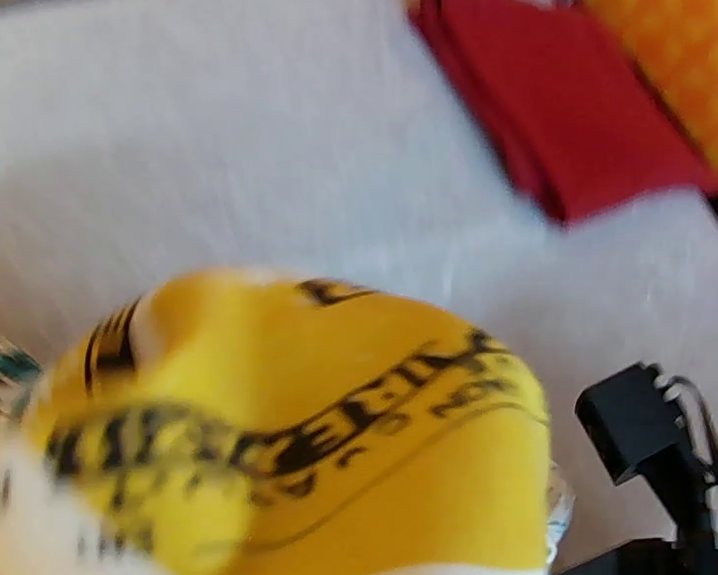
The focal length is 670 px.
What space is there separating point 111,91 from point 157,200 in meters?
0.078

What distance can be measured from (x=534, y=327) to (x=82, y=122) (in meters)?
0.282

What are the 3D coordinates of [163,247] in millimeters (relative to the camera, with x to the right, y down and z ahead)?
(-95, -20, 312)

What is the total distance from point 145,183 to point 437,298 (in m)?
0.169

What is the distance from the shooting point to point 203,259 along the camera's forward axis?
31.8 cm

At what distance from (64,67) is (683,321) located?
44.8 cm

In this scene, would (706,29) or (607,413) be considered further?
(706,29)

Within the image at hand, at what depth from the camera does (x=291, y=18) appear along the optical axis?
0.427 meters

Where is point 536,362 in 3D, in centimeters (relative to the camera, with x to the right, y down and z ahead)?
(10.1, 4.3, 37.1)

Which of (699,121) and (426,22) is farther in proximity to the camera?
(699,121)

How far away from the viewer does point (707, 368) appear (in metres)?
0.433

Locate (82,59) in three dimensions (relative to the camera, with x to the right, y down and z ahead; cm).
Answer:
(-16.3, -13.3, 34.3)

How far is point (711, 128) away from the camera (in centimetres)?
57.9

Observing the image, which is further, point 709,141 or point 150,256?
point 709,141

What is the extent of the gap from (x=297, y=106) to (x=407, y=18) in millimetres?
148

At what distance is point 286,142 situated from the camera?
373 mm

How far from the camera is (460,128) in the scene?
43.9 cm

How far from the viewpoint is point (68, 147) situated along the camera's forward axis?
1.035ft

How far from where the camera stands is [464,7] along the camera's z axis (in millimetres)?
455

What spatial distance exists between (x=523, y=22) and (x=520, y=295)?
0.744ft

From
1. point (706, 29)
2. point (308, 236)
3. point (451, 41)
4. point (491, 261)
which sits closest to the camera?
point (308, 236)

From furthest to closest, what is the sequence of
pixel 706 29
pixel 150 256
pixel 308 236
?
1. pixel 706 29
2. pixel 308 236
3. pixel 150 256

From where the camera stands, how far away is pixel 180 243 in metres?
0.317
